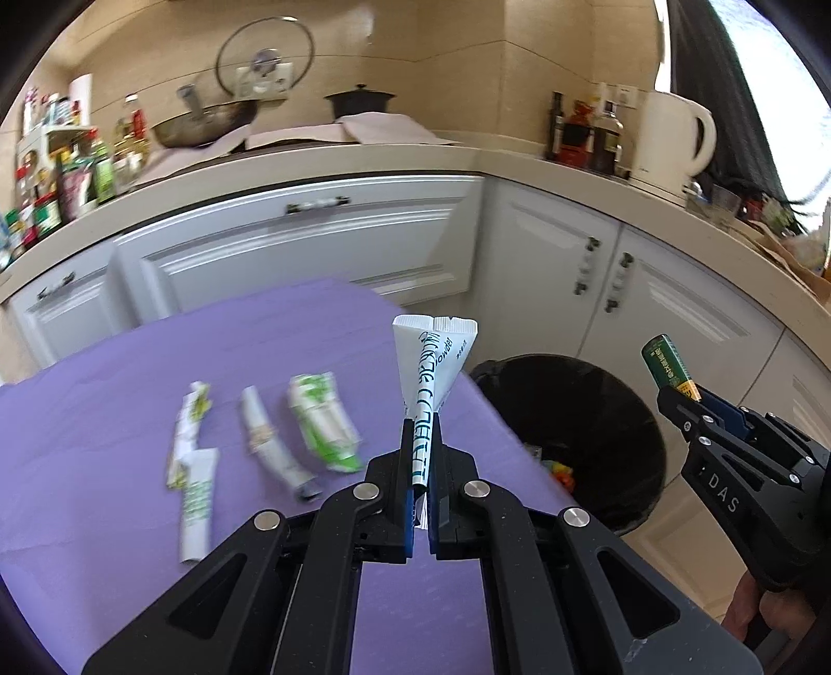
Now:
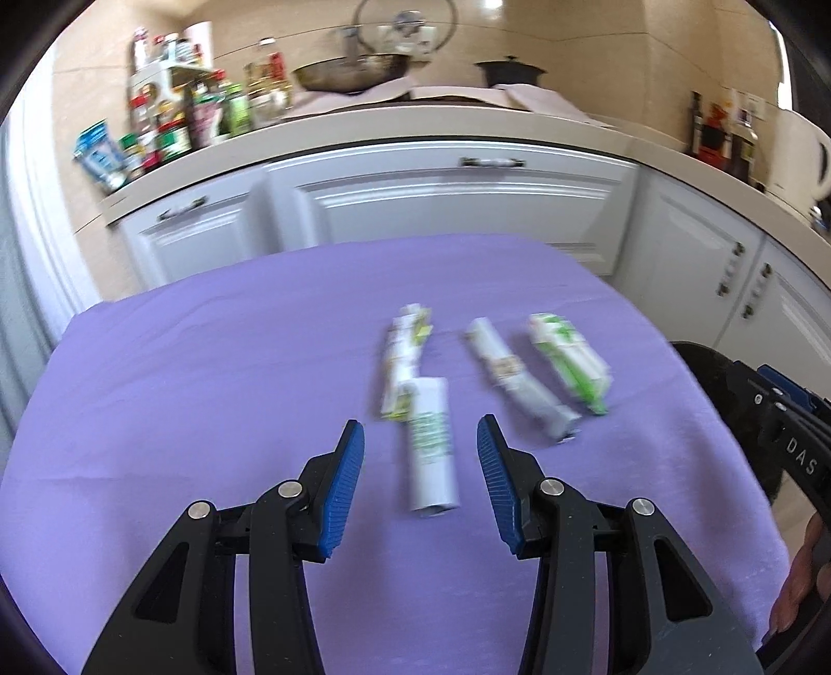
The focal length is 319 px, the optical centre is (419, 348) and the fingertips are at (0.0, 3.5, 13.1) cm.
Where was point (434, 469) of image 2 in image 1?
[192, 531]
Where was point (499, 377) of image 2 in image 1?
[254, 445]
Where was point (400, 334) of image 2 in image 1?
[183, 412]
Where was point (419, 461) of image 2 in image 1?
[184, 524]
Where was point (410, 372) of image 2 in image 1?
[189, 446]
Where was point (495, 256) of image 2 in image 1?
[293, 311]
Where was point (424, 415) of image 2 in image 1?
[193, 484]
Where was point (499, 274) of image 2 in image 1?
[290, 332]
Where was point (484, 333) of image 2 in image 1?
[250, 402]
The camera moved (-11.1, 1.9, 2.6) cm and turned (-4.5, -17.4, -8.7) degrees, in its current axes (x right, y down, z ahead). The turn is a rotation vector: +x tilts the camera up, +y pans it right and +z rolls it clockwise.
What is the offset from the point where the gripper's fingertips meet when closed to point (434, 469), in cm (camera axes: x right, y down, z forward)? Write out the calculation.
In image 1: (192, 531)
Lens distortion: too large to triangulate
Estimated depth ≈ 14.8 cm
Right of the camera ≈ 0.7 cm
Down from the camera ≈ 5.9 cm
Offset = (right, down, depth) − fingertips = (0.7, 5.9, 14.8) − (0.0, 3.5, 13.1) = (0.7, 2.4, 1.7) cm
Would closing now pinch that exact spot? no
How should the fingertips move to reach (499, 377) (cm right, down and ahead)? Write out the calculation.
In image 1: (254, 445)
Lens distortion: too large to triangulate
Estimated depth ≈ 19.9 cm
Right of the camera ≈ 5.2 cm
Down from the camera ≈ 1.9 cm
Offset = (right, down, depth) − fingertips = (5.2, 1.9, 19.9) − (0.0, 3.5, 13.1) = (5.2, -1.6, 6.8) cm
Would closing now pinch that exact spot? no
